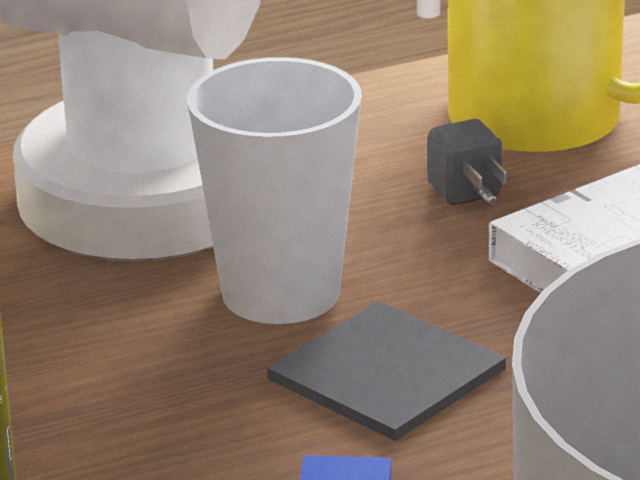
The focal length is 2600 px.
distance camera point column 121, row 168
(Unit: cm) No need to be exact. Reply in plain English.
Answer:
The distance between the lens and point column 121, row 168 is 120 cm.
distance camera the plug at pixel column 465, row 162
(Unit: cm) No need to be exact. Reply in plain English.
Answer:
The distance between the lens and the plug at pixel column 465, row 162 is 123 cm.
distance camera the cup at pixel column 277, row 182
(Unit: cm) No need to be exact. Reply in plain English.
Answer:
The distance between the lens and the cup at pixel column 277, row 182 is 111 cm.
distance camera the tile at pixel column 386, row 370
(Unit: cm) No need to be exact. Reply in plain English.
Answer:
The distance between the lens and the tile at pixel column 386, row 370 is 111 cm.
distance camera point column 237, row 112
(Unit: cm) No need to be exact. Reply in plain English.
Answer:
The distance between the lens and point column 237, row 112 is 116 cm.
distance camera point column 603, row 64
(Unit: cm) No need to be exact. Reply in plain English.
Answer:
The distance between the lens and point column 603, row 64 is 128 cm.
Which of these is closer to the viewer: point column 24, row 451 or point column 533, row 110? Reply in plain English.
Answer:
In this photo, of point column 24, row 451 and point column 533, row 110, the one closer to the camera is point column 24, row 451.
